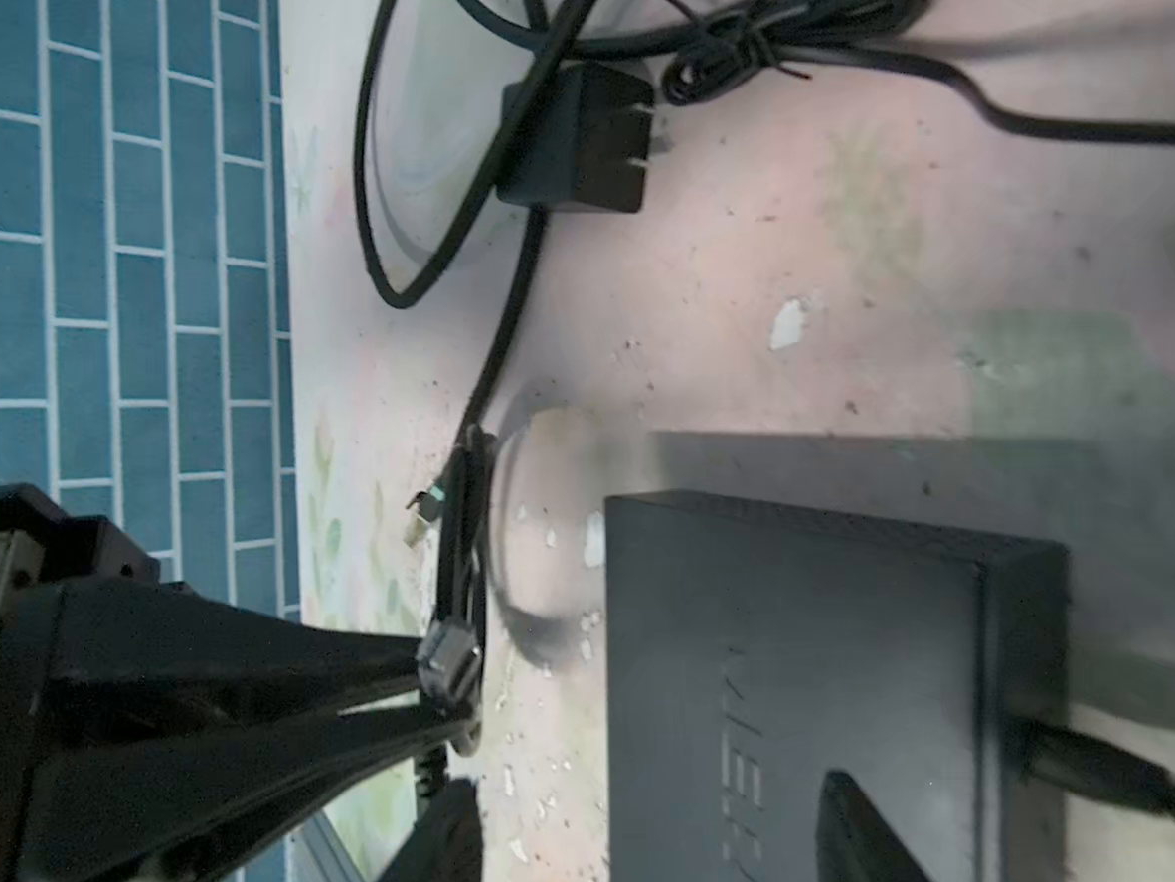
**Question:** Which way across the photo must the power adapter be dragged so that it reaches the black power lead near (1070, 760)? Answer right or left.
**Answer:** Right

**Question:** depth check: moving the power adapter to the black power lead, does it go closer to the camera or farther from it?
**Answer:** Closer

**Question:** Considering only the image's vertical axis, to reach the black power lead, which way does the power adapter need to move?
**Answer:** Down

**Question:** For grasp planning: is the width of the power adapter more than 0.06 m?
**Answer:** No

